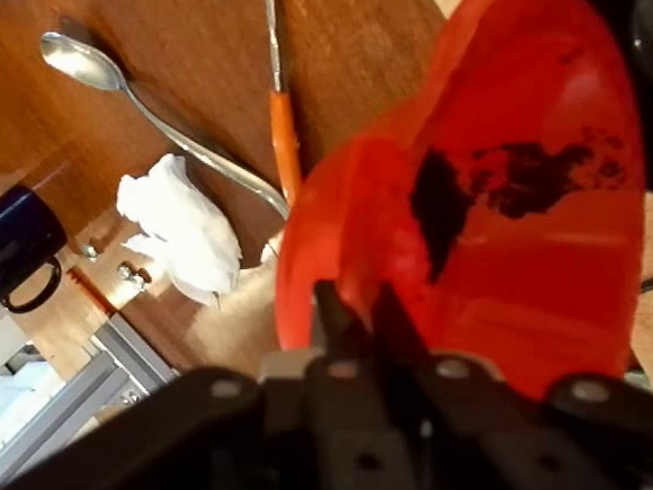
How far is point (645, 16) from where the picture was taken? 29.4 cm
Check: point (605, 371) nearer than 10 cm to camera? no
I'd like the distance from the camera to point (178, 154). 57.2 cm
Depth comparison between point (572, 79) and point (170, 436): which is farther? point (572, 79)
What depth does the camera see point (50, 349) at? 114.7 cm
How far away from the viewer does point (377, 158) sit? 17.1 cm
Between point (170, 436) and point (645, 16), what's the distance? 24.7 cm
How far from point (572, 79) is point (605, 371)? 7.1 cm
